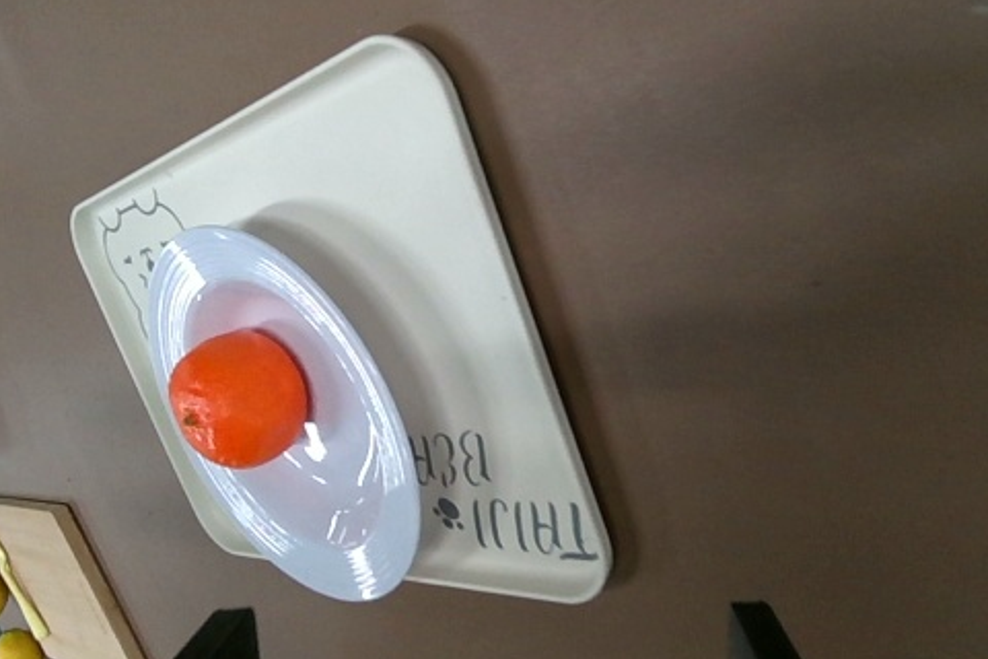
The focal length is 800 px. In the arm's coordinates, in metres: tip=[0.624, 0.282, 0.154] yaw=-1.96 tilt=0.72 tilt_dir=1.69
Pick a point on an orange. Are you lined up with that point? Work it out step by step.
Orange: at (239, 402)
Going straight down, the gripper lands at: (782, 343)
Error right in the image ~ -0.259 m
Error up in the image ~ -0.088 m
Image right, in the arm's axes = (cos(yaw), sin(yaw)) = (cos(-1.96), sin(-1.96)) = (-0.379, -0.925)
Image up, in the arm's axes = (-sin(yaw), cos(yaw)) = (0.925, -0.379)
Move = error right * image right + error up * image up = -0.259 * (-0.379, -0.925) + (-0.088) * (0.925, -0.379) = (0.017, 0.273) m
New position = tip + move = (0.624, 0.282) + (0.017, 0.273) = (0.641, 0.555) m
Length of the move = sqrt(0.017**2 + 0.273**2) = 0.274 m
Lined up (within 0.02 m)? 0.274 >= 0.02, so no
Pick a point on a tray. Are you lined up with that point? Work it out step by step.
Tray: at (348, 167)
Going straight down, the gripper lands at: (782, 343)
Error right in the image ~ -0.209 m
Error up in the image ~ 0.033 m
Image right, in the arm's axes = (cos(yaw), sin(yaw)) = (cos(-1.96), sin(-1.96)) = (-0.379, -0.925)
Image up, in the arm's axes = (-sin(yaw), cos(yaw)) = (0.925, -0.379)
Move = error right * image right + error up * image up = -0.209 * (-0.379, -0.925) + 0.033 * (0.925, -0.379) = (0.110, 0.181) m
New position = tip + move = (0.624, 0.282) + (0.110, 0.181) = (0.734, 0.463) m
Length of the move = sqrt(0.110**2 + 0.181**2) = 0.212 m
Lined up (within 0.02 m)? 0.212 >= 0.02, so no
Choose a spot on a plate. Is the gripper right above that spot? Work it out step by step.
Plate: at (330, 511)
Going straight down, the gripper lands at: (782, 343)
Error right in the image ~ -0.263 m
Error up in the image ~ -0.190 m
Image right, in the arm's axes = (cos(yaw), sin(yaw)) = (cos(-1.96), sin(-1.96)) = (-0.379, -0.925)
Image up, in the arm's axes = (-sin(yaw), cos(yaw)) = (0.925, -0.379)
Move = error right * image right + error up * image up = -0.263 * (-0.379, -0.925) + (-0.190) * (0.925, -0.379) = (-0.076, 0.315) m
New position = tip + move = (0.624, 0.282) + (-0.076, 0.315) = (0.548, 0.597) m
Length of the move = sqrt((-0.076)**2 + 0.315**2) = 0.324 m
Lined up (within 0.02 m)? 0.324 >= 0.02, so no
